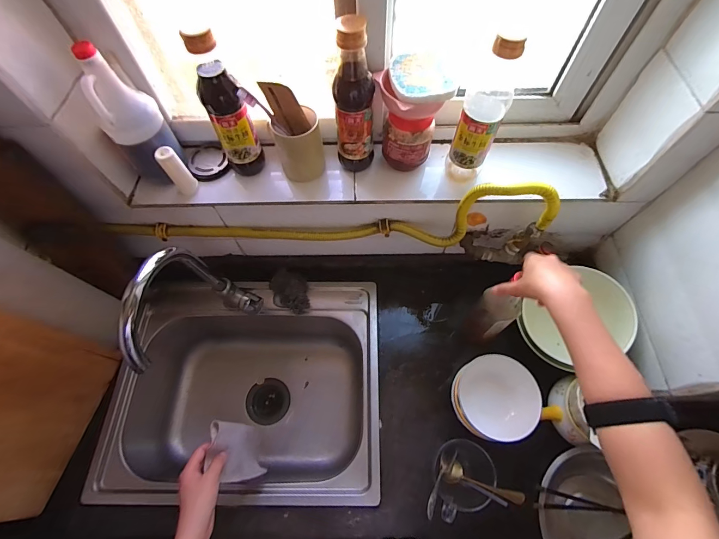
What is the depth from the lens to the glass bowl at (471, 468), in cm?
62.6
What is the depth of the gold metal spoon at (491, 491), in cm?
58.9
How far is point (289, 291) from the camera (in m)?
0.763
